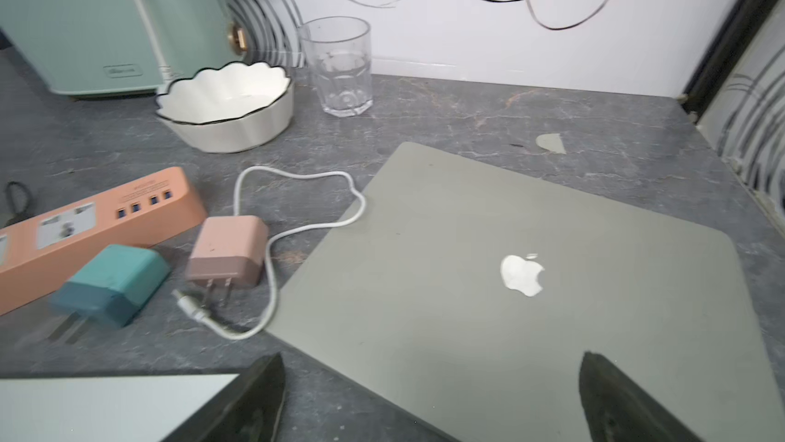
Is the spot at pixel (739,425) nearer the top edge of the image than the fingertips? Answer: No.
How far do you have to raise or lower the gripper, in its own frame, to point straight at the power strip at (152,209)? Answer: 0.034 metres down.
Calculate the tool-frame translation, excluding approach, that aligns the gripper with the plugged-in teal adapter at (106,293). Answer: 0.215 metres left / 0.057 metres down.
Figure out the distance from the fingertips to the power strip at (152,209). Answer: About 0.277 metres.
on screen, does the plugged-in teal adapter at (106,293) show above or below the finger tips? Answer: Above.
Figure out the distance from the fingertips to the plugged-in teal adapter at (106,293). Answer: About 0.239 metres.
